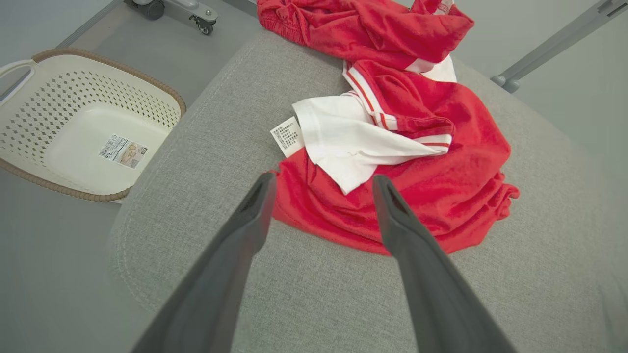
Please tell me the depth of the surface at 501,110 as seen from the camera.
35.8 cm.
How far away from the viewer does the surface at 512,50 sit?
56.8 cm.
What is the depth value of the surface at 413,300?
6.7 cm.
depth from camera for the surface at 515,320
24.3 cm.
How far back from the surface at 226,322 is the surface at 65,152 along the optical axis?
40.3 cm.
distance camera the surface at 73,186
42.1 cm.
